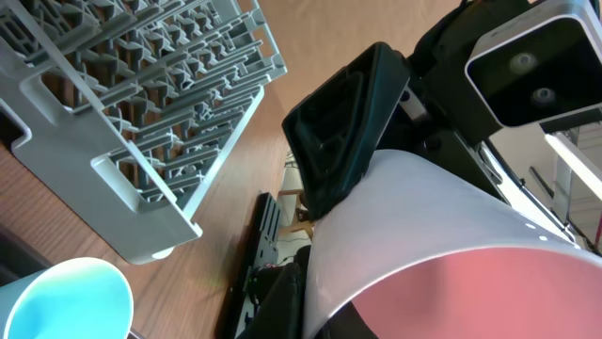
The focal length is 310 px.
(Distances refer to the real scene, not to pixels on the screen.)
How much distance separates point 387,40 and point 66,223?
76.0cm

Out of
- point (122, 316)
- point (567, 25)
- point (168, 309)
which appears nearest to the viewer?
point (567, 25)

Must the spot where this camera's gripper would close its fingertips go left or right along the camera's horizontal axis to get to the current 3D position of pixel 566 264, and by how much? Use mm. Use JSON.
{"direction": "right", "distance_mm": 60}

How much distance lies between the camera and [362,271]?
0.181 ft

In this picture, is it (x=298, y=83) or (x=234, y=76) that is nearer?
(x=234, y=76)

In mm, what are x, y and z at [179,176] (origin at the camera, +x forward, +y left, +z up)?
(377, 154, -8)

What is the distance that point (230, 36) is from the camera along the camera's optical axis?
0.616 metres

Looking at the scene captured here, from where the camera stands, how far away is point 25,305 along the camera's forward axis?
0.231 metres

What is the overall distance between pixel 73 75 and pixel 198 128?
25.9 cm

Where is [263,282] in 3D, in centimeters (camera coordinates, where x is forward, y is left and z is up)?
(47.3, 6.2, -17.5)

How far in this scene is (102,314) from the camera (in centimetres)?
22.6

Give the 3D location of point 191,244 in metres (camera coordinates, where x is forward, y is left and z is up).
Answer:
(0.419, 0.154, -0.102)

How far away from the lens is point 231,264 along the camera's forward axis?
0.493 meters

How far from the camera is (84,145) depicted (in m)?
0.243

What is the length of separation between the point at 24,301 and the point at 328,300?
0.282 metres

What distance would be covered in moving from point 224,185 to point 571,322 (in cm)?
49.8

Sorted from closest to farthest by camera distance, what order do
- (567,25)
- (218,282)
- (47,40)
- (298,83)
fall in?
(567,25) → (47,40) → (218,282) → (298,83)

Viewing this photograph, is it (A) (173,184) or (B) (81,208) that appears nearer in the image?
(B) (81,208)

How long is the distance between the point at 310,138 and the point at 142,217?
0.218 meters

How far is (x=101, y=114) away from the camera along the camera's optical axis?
0.227 metres

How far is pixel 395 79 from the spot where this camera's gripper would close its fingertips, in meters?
0.090

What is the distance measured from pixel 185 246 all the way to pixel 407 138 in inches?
13.57

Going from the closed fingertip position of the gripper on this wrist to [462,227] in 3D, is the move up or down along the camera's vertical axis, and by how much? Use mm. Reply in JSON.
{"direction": "up", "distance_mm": 23}

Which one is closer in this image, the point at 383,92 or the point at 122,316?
the point at 383,92

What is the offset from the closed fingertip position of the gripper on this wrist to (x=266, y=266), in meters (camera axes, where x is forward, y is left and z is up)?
(0.425, 0.062, -0.131)

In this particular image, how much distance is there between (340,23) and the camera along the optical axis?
2.465 ft

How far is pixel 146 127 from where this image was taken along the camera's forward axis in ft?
1.186
